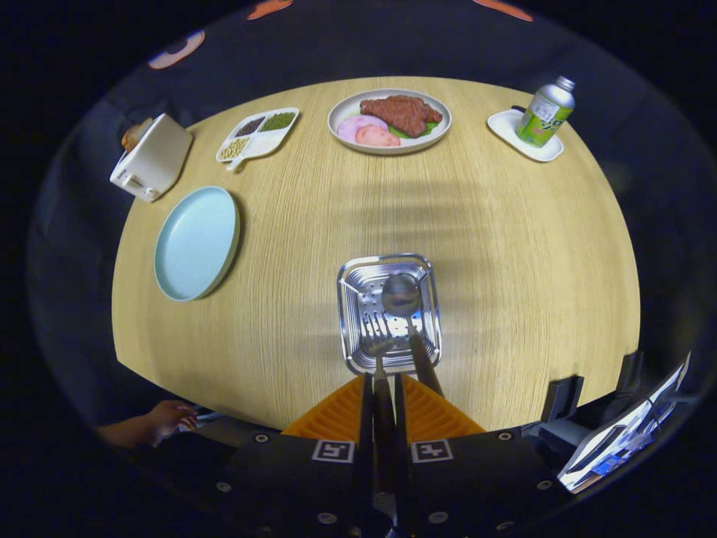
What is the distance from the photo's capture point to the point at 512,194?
0.938 ft

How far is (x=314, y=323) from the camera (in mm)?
293

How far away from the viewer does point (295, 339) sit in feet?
0.960

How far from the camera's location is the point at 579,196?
0.262 metres

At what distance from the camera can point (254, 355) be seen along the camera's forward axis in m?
0.297

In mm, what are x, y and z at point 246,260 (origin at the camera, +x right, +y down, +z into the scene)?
(-162, -15, 329)

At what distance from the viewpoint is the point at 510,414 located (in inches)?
8.86

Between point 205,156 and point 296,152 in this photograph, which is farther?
point 205,156

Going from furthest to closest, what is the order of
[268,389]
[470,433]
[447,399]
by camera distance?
[268,389], [447,399], [470,433]

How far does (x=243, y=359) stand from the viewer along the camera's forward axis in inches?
11.76

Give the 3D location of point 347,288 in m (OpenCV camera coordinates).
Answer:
(-0.013, 0.027, 0.294)

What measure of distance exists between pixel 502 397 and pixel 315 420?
27.7 cm

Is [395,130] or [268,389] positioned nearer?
[268,389]

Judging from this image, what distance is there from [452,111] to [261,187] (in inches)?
14.78

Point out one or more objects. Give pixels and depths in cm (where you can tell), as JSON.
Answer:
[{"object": "wooden table", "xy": [497, 246], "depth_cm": 27.5}, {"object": "wire cutlery holder", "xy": [394, 324]}]

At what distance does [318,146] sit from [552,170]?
0.396 metres

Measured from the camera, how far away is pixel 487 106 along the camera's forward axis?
1.096 ft

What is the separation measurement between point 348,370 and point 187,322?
0.283 meters
